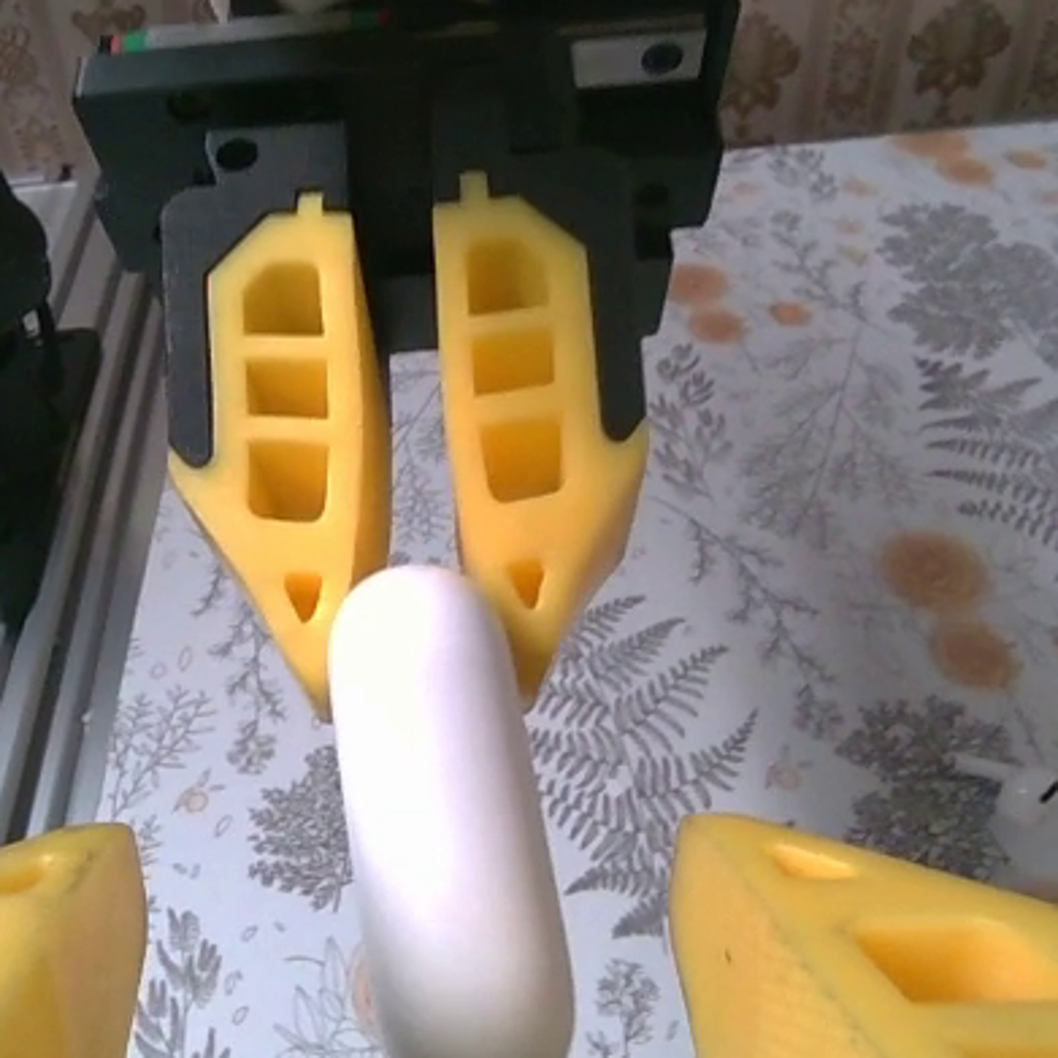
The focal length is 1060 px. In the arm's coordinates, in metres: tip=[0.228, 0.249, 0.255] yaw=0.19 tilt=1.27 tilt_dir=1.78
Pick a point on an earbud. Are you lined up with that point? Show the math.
Earbud: at (1026, 799)
Where the gripper would land if lowered vertically: (416, 933)
Gap right in the picture ≈ 0.183 m
Gap up in the picture ≈ 0.125 m
Picture right, in the arm's axes = (cos(yaw), sin(yaw)) = (cos(0.19), sin(0.19)) = (0.982, 0.189)
Picture up, in the arm's axes = (-sin(yaw), cos(yaw)) = (-0.189, 0.982)
Move = gap right × picture right + gap up × picture up = 0.183 × (0.982, 0.189) + 0.125 × (-0.189, 0.982) = (0.156, 0.157) m
Target = tip + move = (0.228, 0.249) + (0.156, 0.157) = (0.384, 0.406) m
Length of the move = √(0.156² + 0.157²) = 0.221 m
Lined up (within 0.02 m)? 0.221 ≥ 0.02, so no
